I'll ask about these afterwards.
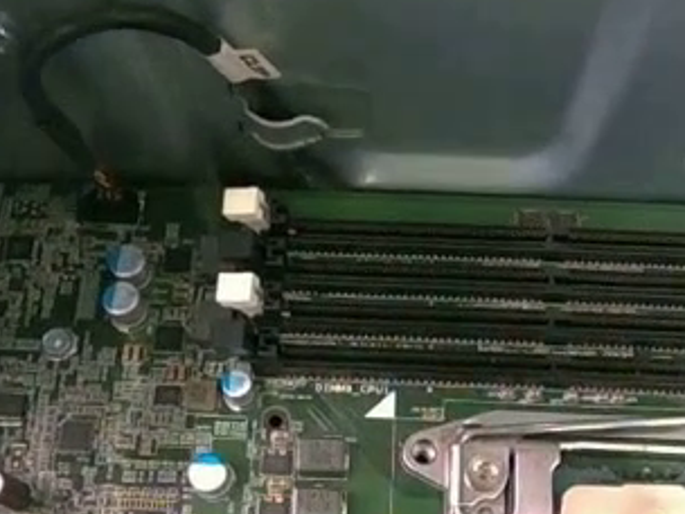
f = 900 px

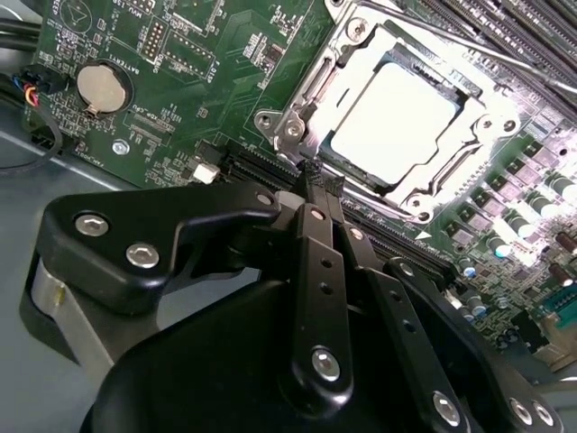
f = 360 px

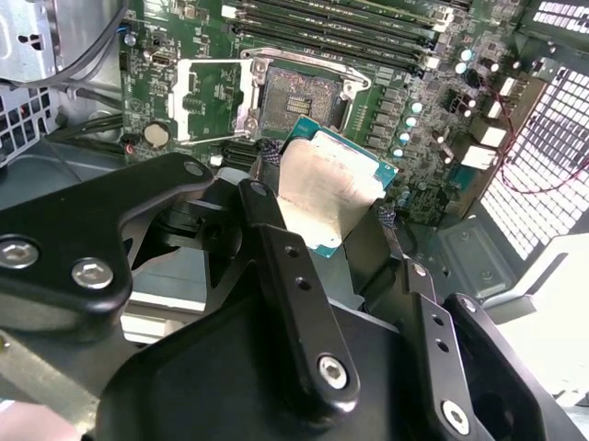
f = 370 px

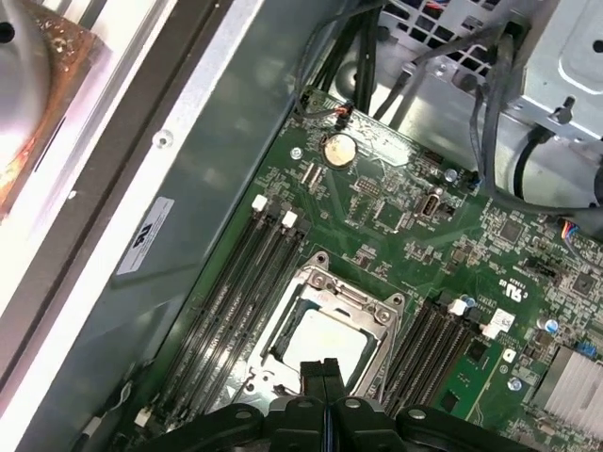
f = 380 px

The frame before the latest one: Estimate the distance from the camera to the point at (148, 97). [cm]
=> 29.7 centimetres
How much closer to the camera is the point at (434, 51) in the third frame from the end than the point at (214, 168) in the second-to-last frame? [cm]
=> 18.5 centimetres
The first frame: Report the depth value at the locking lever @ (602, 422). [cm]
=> 18.6 centimetres
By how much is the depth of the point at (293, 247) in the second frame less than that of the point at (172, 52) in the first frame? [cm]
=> 7.5 centimetres
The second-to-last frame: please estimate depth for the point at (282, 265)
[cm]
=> 8.1 centimetres
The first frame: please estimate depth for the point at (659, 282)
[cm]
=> 20.1 centimetres
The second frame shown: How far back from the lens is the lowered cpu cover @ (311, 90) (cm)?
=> 14.7 centimetres
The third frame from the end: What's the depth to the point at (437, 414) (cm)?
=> 6.2 centimetres
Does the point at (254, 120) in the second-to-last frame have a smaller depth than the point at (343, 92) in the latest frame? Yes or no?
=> no
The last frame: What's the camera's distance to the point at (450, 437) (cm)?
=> 9.8 centimetres
